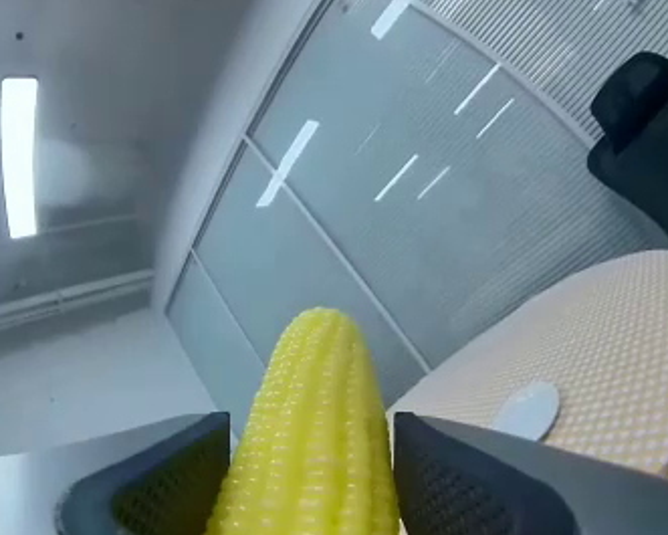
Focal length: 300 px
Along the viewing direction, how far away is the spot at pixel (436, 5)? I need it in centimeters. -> About 99.8 centimeters.
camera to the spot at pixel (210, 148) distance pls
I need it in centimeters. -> About 194.9 centimeters.
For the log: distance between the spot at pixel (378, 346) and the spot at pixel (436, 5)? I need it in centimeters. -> About 157.2 centimeters.
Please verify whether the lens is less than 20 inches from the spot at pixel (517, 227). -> No.
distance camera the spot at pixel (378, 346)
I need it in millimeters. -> About 1522 millimeters.
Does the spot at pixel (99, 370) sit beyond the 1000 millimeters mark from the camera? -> Yes.
